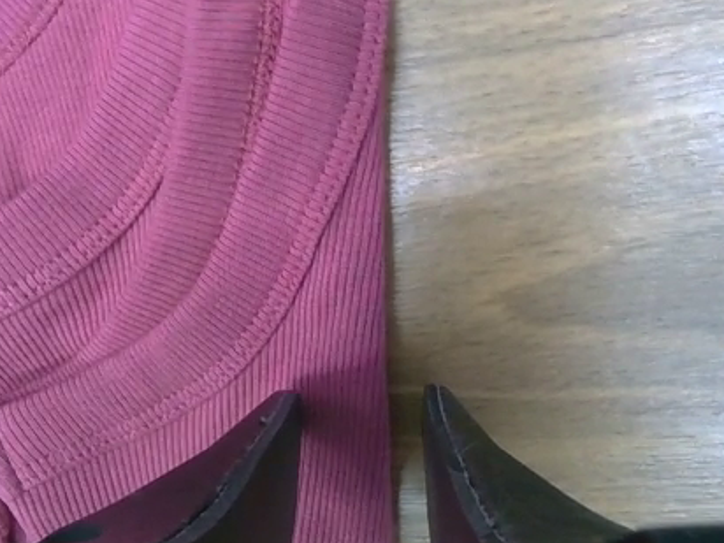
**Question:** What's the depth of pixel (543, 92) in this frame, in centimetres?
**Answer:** Looking through the camera, pixel (543, 92) is about 13.3cm away.

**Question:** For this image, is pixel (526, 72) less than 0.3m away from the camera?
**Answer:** Yep

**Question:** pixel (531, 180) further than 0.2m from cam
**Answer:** Nope

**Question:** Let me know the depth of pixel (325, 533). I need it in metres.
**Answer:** Pixel (325, 533) is at a depth of 0.160m.

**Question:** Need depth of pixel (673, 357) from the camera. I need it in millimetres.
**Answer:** Pixel (673, 357) lies at roughly 136mm from the camera.

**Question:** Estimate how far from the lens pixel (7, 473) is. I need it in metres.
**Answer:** From where the picture was taken, pixel (7, 473) is about 0.163m away.

